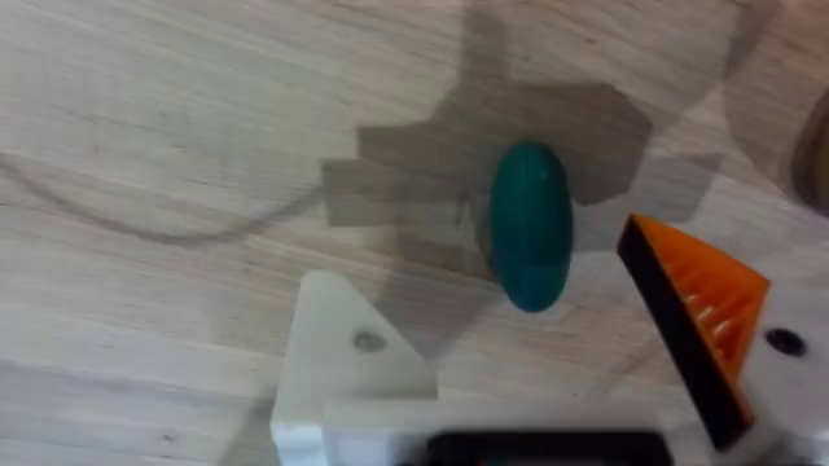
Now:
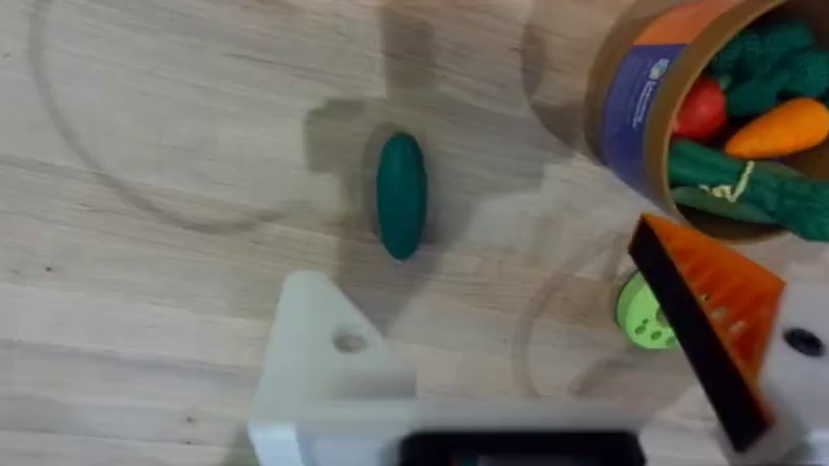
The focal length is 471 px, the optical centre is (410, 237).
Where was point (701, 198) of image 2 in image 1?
out of view
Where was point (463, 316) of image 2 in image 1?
[529, 367]
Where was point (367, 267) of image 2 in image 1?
[409, 303]
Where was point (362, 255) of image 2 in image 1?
[403, 289]
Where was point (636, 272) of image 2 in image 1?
hidden
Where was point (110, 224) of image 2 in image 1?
[30, 223]
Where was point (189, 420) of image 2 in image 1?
[167, 438]
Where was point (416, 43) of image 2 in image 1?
out of view
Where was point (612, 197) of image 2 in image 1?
[793, 246]
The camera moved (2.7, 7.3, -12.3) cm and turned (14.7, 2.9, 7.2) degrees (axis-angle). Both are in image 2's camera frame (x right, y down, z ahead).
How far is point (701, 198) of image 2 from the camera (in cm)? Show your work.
Match in image 1: out of view, so can't triangulate
Depth by eye ≈ 26.9 cm
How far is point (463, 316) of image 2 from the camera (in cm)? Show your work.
Match in image 1: (529, 367)
Lens distortion: small
With the camera's turn undone = (529, 367) rotated by (-14.7, -2.9, -7.2) degrees = (540, 490)
Shift in y = 490 − 316 = 174 px
Pixels from centre = 490 − 237 = 253 px
Depth = (focal length × move down − pixels from centre × move ahead) ÷ shift = (471 × 7.3 − 253 × (-12.3)) ÷ 174 = (3438.3 − (-3111.9)) ÷ 174 = 6550.2 ÷ 174 = 37.6 cm
